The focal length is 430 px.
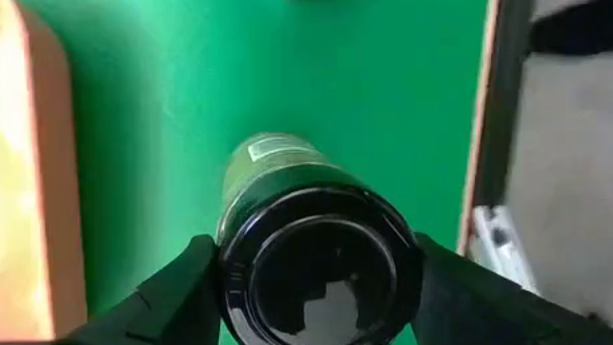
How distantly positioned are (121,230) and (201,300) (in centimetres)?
16.5

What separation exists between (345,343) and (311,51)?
0.162 m

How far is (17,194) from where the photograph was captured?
19.9 centimetres

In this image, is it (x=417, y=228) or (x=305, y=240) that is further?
(x=417, y=228)

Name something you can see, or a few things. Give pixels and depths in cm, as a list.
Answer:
- dark round jar (317, 277): 8.4 cm

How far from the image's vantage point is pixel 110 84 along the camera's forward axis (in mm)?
203

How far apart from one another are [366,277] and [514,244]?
0.194 metres

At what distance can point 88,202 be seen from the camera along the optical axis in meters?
0.213

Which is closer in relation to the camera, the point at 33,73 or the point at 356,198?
the point at 356,198

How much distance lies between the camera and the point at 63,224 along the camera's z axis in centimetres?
15.7

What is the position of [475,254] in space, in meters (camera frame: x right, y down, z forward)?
(0.097, 0.047, 0.255)

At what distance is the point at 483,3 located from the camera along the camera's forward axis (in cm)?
22.8

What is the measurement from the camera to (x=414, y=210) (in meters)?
0.248

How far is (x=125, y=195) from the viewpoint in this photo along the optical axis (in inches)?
8.51

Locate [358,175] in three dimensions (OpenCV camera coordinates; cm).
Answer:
(2.8, 0.2, 23.7)

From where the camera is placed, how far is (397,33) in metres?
0.224

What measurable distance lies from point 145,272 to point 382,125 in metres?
0.151

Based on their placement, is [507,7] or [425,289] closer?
[425,289]
